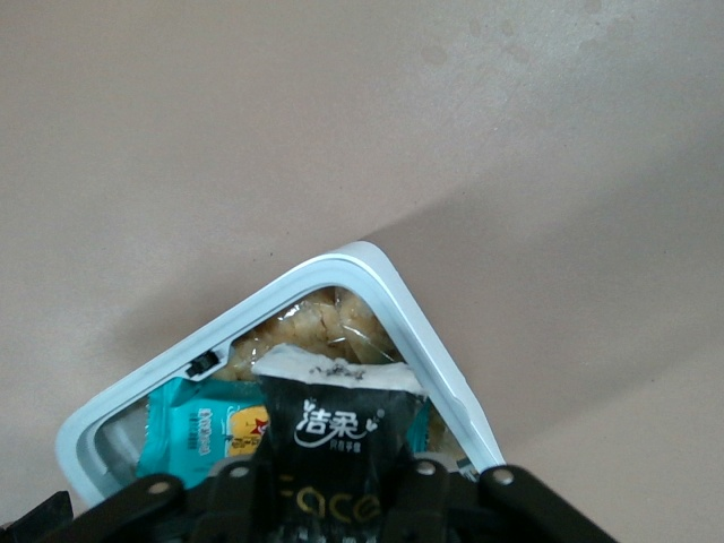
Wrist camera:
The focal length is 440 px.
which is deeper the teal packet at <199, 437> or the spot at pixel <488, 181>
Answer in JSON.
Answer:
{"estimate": "spot at pixel <488, 181>"}
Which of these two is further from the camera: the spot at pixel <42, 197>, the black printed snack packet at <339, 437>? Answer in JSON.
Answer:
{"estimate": "spot at pixel <42, 197>"}
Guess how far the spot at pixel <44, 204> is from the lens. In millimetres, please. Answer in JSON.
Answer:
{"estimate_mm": 278}
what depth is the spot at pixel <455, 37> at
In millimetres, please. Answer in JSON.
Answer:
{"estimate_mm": 245}
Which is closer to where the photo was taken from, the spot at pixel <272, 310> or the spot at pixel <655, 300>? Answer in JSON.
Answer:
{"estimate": "spot at pixel <272, 310>"}
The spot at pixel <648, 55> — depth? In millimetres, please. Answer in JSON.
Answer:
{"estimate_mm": 237}
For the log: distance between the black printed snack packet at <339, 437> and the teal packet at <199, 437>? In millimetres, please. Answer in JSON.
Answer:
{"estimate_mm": 73}
